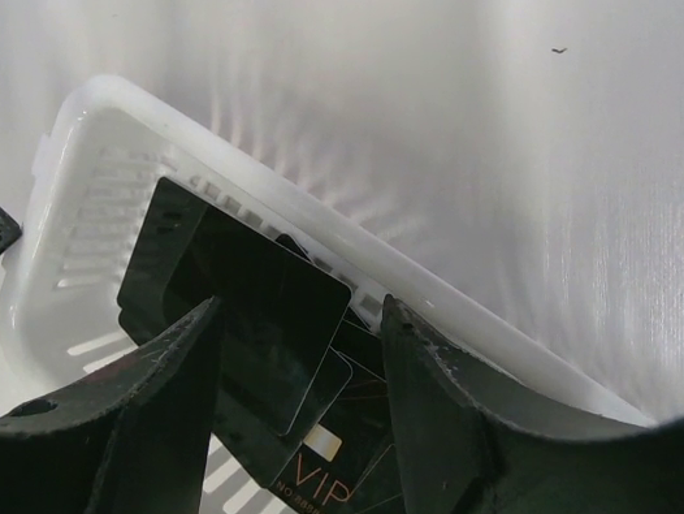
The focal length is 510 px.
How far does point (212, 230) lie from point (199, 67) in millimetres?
58

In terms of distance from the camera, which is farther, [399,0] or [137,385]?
[399,0]

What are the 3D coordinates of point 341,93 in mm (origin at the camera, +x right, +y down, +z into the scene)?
(0, -49, 152)

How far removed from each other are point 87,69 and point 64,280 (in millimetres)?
84

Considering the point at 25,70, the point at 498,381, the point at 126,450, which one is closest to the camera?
the point at 126,450

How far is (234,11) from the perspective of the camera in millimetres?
163

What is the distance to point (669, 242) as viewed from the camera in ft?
0.408

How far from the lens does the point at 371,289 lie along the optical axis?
0.149m

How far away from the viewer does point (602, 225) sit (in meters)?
0.129

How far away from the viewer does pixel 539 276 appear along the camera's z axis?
13.7 cm

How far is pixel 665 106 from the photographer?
0.121m

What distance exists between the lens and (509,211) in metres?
0.138

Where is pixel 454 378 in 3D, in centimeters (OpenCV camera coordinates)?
(2.0, 2.1, 9.1)

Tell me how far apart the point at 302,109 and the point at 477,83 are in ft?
0.175

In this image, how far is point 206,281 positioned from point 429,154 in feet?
0.264

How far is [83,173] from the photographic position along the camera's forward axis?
0.524ft

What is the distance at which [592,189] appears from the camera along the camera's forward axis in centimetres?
12.9

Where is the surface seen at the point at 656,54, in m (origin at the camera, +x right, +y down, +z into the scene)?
(0.074, -0.048, 0.121)

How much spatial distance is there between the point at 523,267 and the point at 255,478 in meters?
0.106

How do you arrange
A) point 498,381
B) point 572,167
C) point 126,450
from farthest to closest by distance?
point 572,167 → point 498,381 → point 126,450

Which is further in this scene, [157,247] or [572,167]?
[157,247]

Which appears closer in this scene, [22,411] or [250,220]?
[22,411]

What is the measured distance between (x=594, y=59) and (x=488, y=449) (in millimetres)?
104
